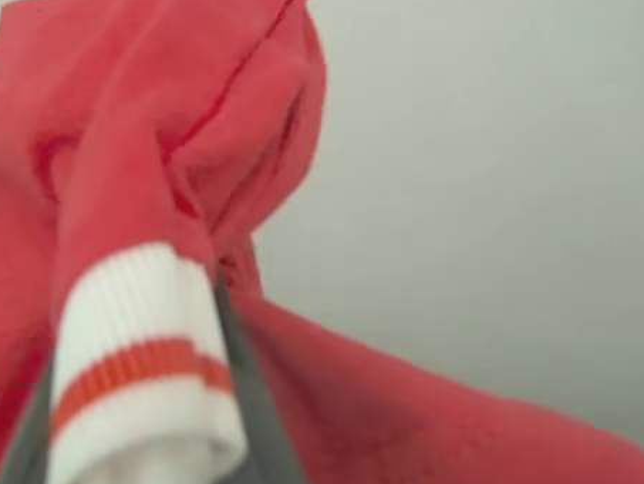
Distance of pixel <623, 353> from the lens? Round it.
49 centimetres
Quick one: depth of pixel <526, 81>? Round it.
41 centimetres
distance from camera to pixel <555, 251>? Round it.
46 centimetres
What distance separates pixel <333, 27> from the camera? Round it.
40 centimetres
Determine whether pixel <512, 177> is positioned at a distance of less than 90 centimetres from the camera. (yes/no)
yes
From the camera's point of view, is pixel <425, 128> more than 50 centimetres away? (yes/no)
no
